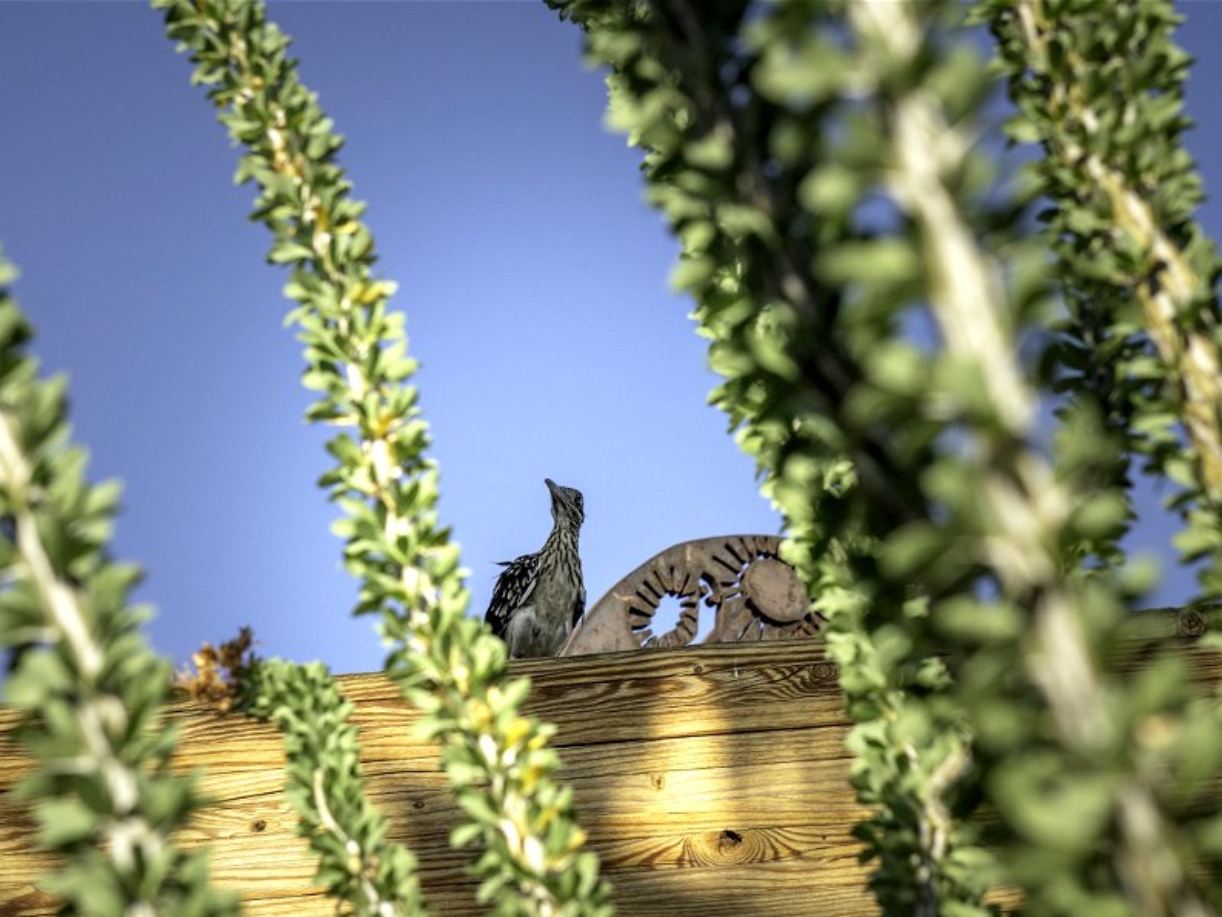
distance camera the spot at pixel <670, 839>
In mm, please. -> 1842 millimeters
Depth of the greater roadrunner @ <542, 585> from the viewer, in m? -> 2.864 meters
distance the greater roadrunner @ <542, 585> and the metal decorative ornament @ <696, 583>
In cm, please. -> 43.4 centimeters
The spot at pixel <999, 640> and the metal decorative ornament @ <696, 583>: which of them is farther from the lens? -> the metal decorative ornament @ <696, 583>
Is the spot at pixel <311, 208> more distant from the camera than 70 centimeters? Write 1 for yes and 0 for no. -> 1
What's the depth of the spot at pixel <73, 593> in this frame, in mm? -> 1205 millimeters
